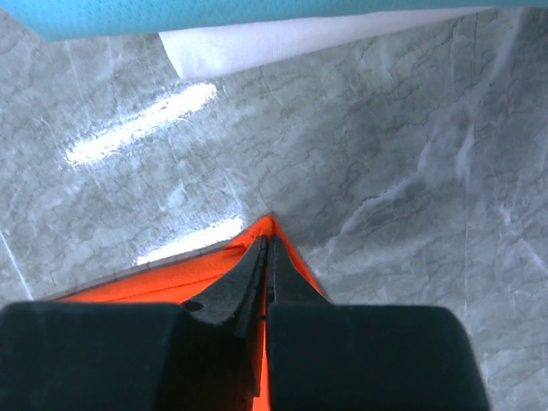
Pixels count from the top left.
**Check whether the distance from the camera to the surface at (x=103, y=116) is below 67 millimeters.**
nope

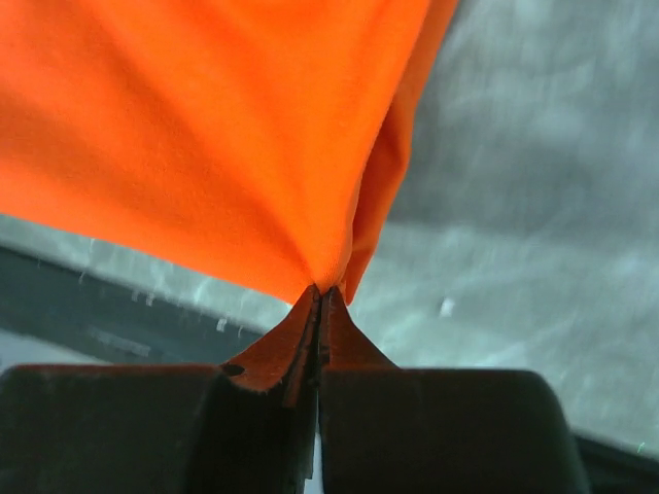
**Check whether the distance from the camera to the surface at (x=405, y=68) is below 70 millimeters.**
nope

